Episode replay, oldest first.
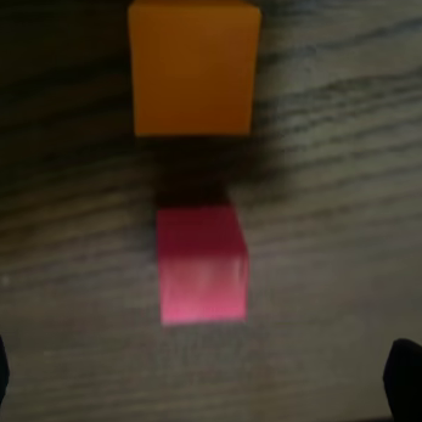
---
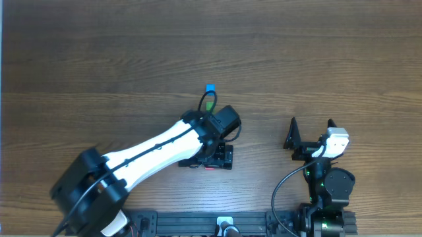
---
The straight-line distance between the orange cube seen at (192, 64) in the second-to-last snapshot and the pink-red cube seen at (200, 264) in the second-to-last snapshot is 5.4 centimeters.
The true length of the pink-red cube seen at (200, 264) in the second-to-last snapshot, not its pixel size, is 3.6 centimeters.
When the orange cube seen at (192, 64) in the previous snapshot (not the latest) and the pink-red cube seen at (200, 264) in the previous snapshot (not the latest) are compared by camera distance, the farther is the pink-red cube.
